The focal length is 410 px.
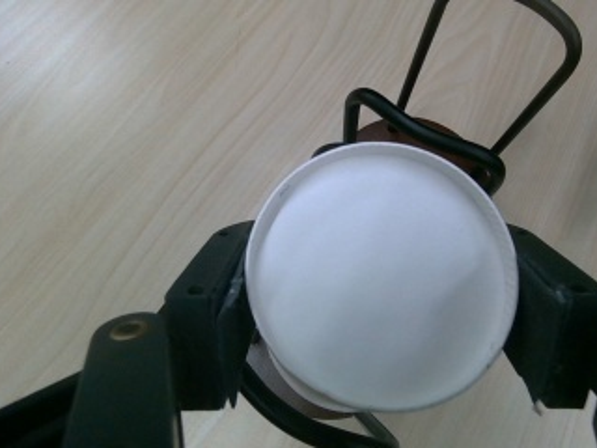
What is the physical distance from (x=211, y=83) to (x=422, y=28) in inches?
6.88

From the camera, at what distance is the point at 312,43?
31.9cm

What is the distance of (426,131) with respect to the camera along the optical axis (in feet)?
0.460

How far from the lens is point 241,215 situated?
271 mm

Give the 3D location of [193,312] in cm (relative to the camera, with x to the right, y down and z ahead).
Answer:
(-1.8, 1.5, 7.0)

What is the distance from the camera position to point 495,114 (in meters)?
0.292

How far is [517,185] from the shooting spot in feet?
0.893

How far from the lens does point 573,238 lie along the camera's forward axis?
25.8 centimetres

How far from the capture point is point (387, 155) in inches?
3.20

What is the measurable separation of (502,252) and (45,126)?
31.9cm

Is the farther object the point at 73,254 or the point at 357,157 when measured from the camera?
the point at 73,254

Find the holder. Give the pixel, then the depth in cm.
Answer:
[456,140], 13.8 cm

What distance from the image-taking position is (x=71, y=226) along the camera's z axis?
0.891 ft

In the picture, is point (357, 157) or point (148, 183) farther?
point (148, 183)

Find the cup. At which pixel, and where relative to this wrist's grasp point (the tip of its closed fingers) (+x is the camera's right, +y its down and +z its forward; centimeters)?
(381, 280), offset (-0.3, 0.4, -3.4)

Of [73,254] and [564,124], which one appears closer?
[73,254]

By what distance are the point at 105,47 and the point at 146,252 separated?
0.172 m

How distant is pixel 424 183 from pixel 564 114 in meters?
0.285

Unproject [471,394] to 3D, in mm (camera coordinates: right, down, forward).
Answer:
(101, 100, 228)
